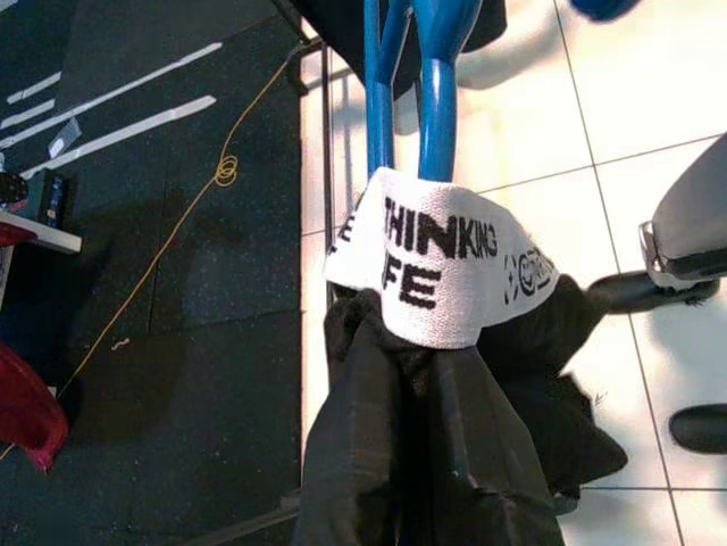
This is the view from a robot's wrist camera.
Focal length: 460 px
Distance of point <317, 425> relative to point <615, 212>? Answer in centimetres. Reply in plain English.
The estimated distance from point <317, 425> to point <615, 212> is 84.9 centimeters.
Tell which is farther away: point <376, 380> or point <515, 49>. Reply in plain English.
Measured from the camera, the farther of point <376, 380> and point <515, 49> is point <515, 49>.
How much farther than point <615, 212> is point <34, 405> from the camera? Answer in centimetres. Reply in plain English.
Seen from the camera, point <34, 405> lies further off than point <615, 212> by about 28.7 centimeters.
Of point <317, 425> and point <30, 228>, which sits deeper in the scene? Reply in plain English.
Between point <317, 425> and point <30, 228>, the greater distance from the camera belongs to point <30, 228>.
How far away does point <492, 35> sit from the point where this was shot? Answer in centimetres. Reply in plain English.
The camera depth at point <492, 35> is 87.1 centimeters.
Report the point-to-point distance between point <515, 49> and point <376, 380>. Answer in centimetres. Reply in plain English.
The segment joining point <515, 49> and point <376, 380> has a length of 106.9 centimeters.
